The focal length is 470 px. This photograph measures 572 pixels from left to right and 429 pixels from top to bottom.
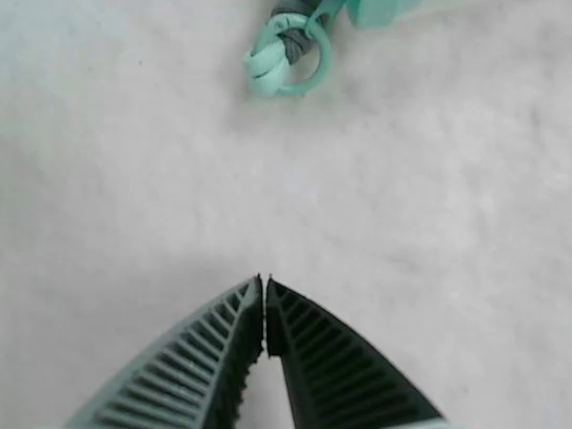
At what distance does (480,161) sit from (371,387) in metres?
0.102

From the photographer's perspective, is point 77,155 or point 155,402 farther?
point 77,155

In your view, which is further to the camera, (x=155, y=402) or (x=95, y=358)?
(x=95, y=358)

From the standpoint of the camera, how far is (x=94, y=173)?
0.183 meters

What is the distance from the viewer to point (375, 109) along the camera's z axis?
17.2 centimetres

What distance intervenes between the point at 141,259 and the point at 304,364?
9.5cm

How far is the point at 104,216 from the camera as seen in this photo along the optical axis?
0.179 m

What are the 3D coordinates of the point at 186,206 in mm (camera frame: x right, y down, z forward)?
(-37, -3, 176)

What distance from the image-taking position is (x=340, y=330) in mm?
108

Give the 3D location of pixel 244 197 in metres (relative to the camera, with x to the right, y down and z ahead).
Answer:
(-0.015, -0.006, 0.173)

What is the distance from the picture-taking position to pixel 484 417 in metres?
0.151

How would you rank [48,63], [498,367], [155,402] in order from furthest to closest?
[48,63]
[498,367]
[155,402]

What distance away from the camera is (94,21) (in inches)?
7.64

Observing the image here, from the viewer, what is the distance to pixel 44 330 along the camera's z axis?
6.90 inches

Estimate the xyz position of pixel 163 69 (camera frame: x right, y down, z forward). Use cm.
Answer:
(-4.8, -5.7, 18.6)

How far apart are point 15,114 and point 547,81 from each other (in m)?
0.202

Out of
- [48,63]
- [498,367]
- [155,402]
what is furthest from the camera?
[48,63]

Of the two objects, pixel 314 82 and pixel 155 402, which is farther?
pixel 314 82

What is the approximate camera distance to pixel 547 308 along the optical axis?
154 millimetres

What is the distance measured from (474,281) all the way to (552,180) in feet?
0.142

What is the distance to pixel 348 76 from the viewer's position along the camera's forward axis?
175 mm

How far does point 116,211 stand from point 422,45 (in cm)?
12.9

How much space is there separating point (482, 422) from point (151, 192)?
5.39 inches
